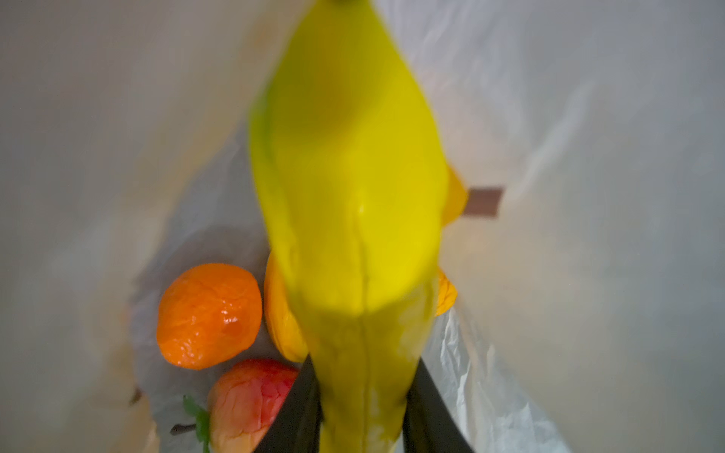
Prompt: Give a pixel on a yellow-orange fruit, and its distance along the optical axis in mm.
Response: (x=279, y=313), 162 millimeters

Prompt: How far away does the spot at (x=60, y=18) sit from the point where this was shot?
Response: The spot at (x=60, y=18) is at a depth of 142 millimeters.

Prompt: Where in the image do you see a red toy apple, and how far from the camera (in mm)?
Response: (x=251, y=400), 149 millimeters

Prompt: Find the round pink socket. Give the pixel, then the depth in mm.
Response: This image doesn't seem to have a round pink socket in it.

Prompt: From where this photo was taken, how far away is the spot at (x=138, y=314)?
Response: The distance between the lens and the spot at (x=138, y=314) is 158 millimeters.

